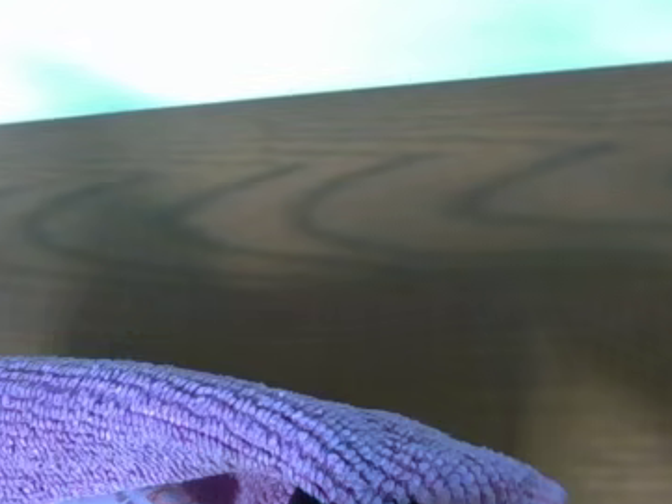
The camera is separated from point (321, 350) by 13.7 inches.
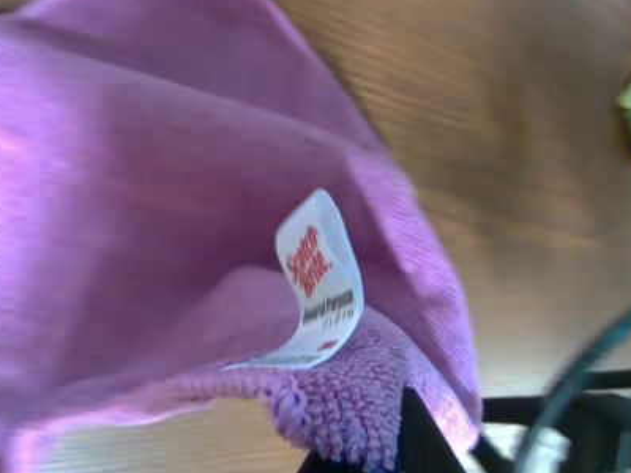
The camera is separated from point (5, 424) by 9.0 inches.
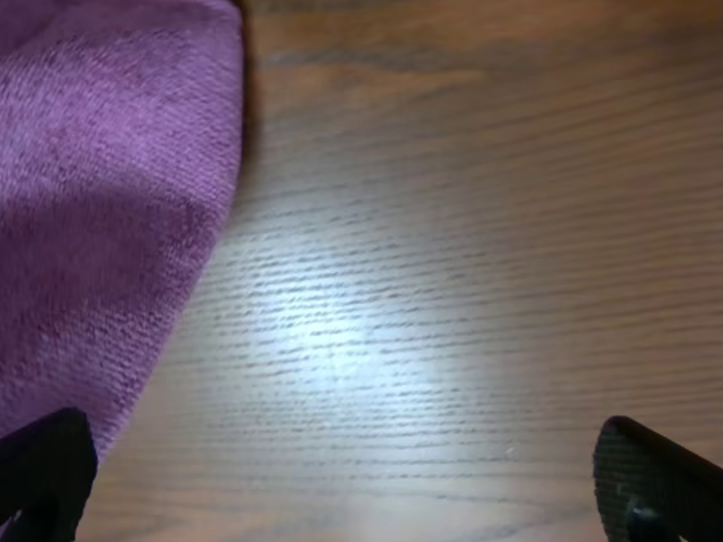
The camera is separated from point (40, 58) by 5.8 inches.
